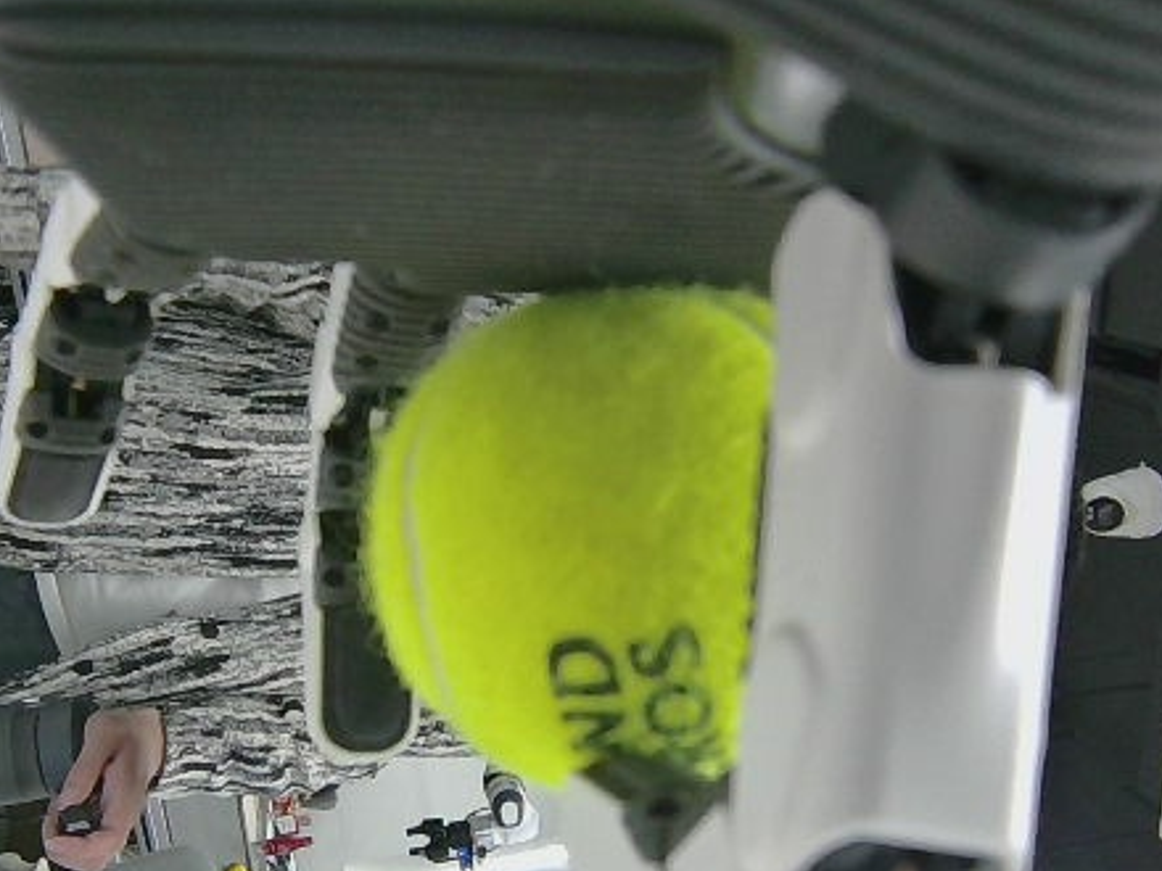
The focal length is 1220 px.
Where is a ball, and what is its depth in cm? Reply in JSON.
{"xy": [563, 484], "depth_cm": 10.2}
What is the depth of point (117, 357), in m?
0.180
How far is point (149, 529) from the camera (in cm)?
107.2
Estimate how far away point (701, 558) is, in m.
0.102
